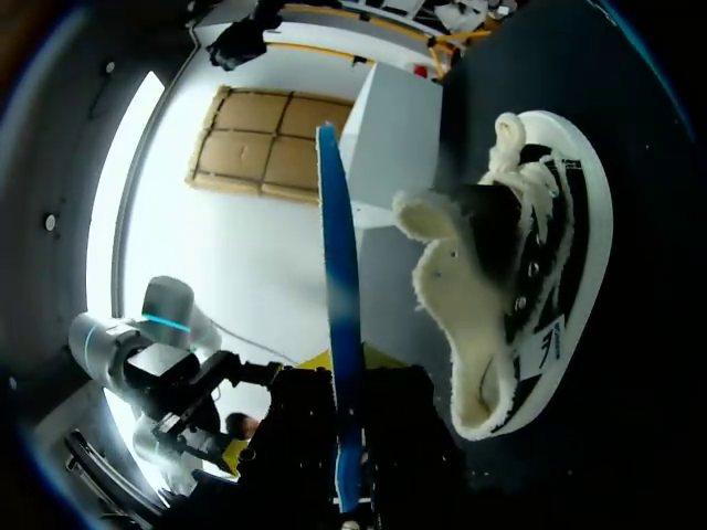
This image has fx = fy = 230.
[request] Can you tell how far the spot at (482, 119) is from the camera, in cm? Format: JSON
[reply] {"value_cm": 23.6}
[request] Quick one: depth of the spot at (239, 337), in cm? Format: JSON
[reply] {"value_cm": 147.5}
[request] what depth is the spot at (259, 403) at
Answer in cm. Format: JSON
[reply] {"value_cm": 152.3}
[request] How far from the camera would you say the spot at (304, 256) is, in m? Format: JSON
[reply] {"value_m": 1.547}
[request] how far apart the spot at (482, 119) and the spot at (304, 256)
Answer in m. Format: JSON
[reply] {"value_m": 1.412}
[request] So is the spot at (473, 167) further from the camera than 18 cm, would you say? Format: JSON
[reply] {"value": true}
